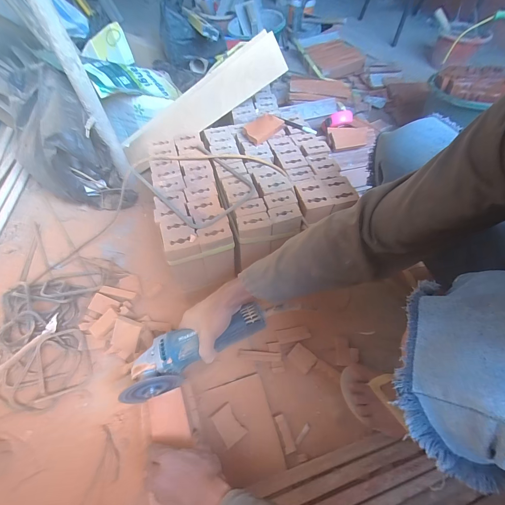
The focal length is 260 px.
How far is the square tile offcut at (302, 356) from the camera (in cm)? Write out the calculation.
Opposite edges: (291, 349), (312, 367)
Real span ≈ 6.2 cm
Apparent span = √((312 − 291)² + (367 − 349)²) = 28 px
Distance from the camera = focal length × real span / apparent span = 260 × 6.2 / 28 = 57.6 cm
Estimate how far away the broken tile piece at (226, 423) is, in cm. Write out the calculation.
Opposite edges: (217, 410), (238, 442)
Real span ≈ 7.4 cm
Apparent span = √((238 − 217)² + (442 − 410)²) = 38 px
Distance from the camera = focal length × real span / apparent span = 260 × 7.4 / 38 = 50.6 cm
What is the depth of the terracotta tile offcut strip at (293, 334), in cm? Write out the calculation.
Opposite edges: (277, 338), (309, 331)
Real span ≈ 7.6 cm
Apparent span = √((309 − 277)² + (338 − 331)²) = 33 px
Distance from the camera = focal length × real span / apparent span = 260 × 7.6 / 33 = 59.9 cm
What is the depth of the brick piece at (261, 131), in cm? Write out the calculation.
Opposite edges: (247, 138), (278, 117)
Real span ≈ 9.4 cm
Apparent span = √((278 − 247)² + (138 − 117)²) = 37 px
Distance from the camera = focal length × real span / apparent span = 260 × 9.4 / 37 = 66.1 cm
